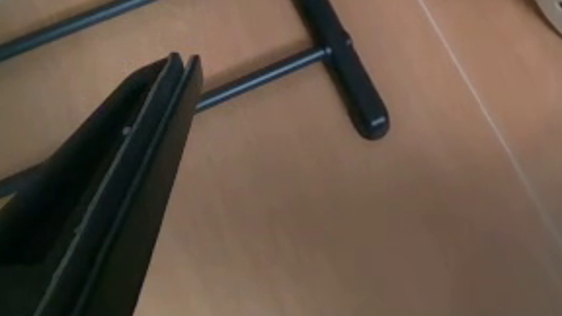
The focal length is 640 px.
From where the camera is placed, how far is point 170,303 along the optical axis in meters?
0.751

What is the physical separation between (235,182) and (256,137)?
0.197ft

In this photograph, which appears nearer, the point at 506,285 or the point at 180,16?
the point at 506,285

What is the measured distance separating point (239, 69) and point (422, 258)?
32.6cm

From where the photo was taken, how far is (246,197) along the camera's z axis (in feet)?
2.545

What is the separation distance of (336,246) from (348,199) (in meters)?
0.056

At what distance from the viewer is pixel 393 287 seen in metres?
0.734

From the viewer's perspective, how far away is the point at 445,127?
0.779 m

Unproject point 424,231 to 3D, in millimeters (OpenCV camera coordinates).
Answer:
(169, 86, 748)

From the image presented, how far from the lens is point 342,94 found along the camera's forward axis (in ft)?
2.613

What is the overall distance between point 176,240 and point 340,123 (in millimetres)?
234

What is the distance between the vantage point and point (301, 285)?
743 mm

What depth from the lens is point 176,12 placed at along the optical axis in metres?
0.851

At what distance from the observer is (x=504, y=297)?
0.721m

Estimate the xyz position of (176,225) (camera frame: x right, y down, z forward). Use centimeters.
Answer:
(-11.6, 7.5, 77.3)

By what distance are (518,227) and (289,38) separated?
14.61 inches

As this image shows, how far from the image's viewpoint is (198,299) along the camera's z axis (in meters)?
0.750

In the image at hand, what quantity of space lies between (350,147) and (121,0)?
1.142ft

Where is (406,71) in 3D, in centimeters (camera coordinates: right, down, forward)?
(16.2, -11.2, 80.3)
